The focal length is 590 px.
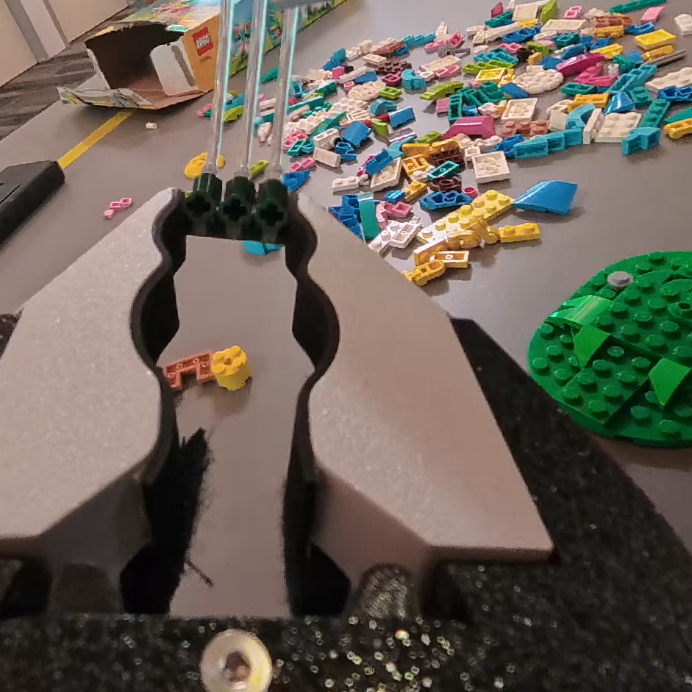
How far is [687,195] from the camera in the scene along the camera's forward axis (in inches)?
11.23

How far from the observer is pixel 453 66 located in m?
0.426

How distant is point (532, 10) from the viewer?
462mm

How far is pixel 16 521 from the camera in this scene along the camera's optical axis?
0.062m

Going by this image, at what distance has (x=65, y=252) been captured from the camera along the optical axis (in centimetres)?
37.1

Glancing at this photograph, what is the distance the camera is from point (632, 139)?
1.019 feet

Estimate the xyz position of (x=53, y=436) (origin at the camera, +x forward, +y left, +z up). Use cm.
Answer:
(7.1, 3.7, -1.1)

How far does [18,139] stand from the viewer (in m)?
0.573

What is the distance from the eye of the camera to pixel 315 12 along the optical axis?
603 millimetres

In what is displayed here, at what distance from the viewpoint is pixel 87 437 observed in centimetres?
7.2
